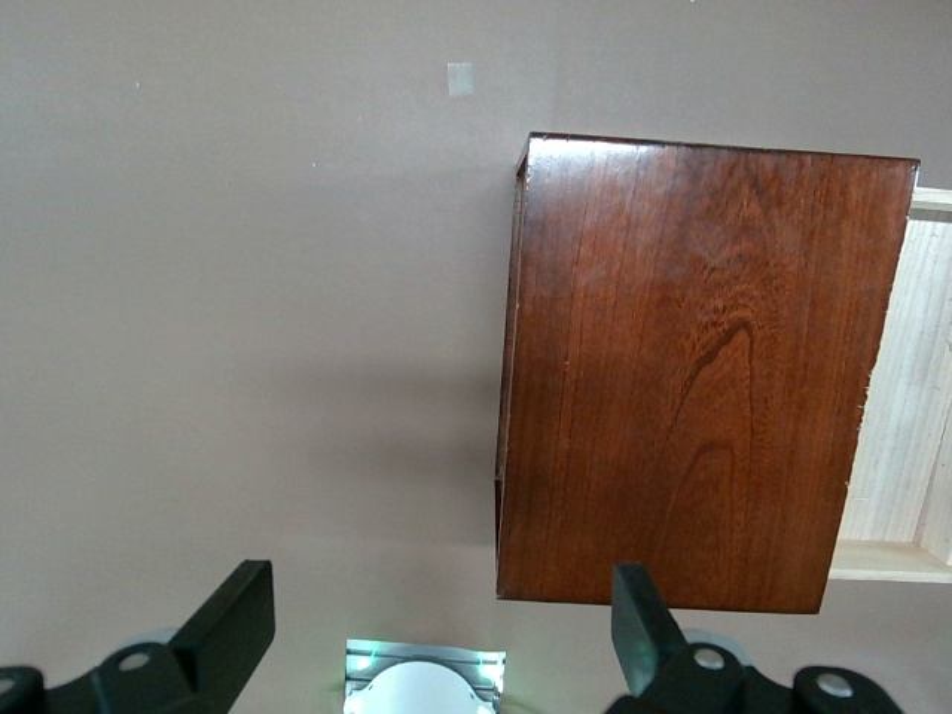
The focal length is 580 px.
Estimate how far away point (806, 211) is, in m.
0.380
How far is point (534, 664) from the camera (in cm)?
70.3
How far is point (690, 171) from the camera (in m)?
0.374
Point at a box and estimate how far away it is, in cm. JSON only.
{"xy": [683, 372], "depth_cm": 40.5}
